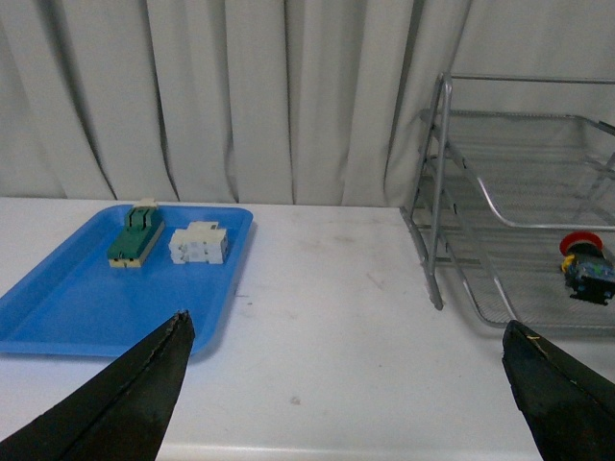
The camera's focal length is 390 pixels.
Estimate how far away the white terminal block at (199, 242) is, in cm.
54.7
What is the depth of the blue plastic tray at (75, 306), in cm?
50.2
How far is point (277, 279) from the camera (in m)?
0.542
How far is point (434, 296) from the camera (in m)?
0.506
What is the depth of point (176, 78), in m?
0.609
